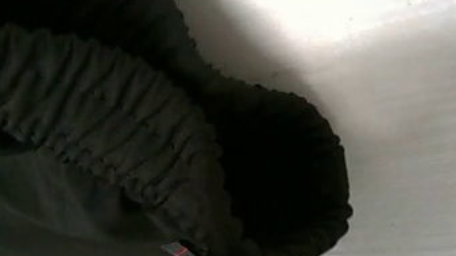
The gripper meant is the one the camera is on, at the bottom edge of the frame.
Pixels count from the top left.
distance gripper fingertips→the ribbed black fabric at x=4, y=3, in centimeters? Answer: 8.5 cm
